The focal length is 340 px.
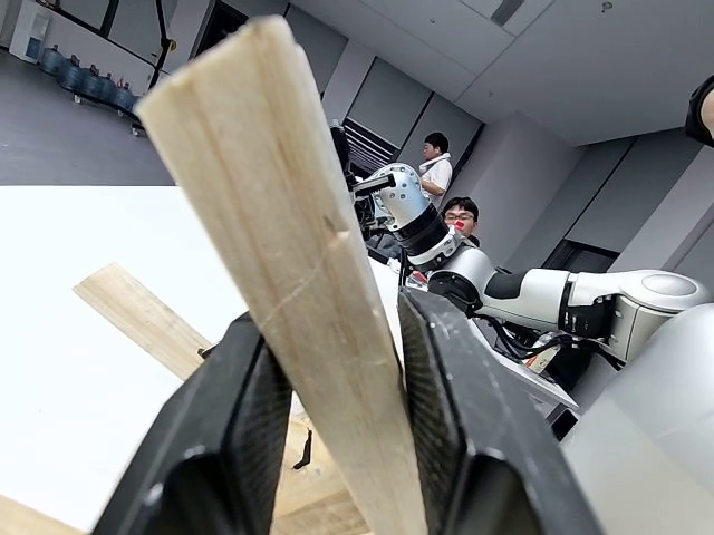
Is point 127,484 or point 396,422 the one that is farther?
point 396,422

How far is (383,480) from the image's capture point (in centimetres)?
9.0

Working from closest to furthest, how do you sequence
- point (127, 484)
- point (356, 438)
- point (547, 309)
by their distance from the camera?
1. point (127, 484)
2. point (356, 438)
3. point (547, 309)

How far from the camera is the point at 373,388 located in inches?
3.01

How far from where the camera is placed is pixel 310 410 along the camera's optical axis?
78 mm

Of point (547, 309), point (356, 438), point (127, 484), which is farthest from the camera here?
point (547, 309)

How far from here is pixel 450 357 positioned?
62mm

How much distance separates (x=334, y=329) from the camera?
3.10 inches

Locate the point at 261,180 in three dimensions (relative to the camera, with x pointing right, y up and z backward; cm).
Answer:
(-1.7, 1.9, -6.2)

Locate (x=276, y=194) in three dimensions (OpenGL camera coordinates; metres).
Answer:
(-0.015, 0.017, -0.063)

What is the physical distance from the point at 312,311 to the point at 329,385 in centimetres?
1.7

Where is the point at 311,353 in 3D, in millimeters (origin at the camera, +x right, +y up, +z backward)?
(-10, -15, -73)

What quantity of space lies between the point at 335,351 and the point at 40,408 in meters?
0.241

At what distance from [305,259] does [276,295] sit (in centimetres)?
1.0

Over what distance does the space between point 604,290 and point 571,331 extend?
4.7 centimetres

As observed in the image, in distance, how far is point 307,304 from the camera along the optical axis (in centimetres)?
7.2

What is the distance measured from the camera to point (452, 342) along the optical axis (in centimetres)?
6.4

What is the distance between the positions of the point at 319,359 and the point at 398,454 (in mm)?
35

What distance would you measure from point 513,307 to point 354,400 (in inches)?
13.18

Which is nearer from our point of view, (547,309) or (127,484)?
(127,484)

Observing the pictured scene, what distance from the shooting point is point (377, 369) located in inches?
2.95

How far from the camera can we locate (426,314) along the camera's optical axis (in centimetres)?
6.7
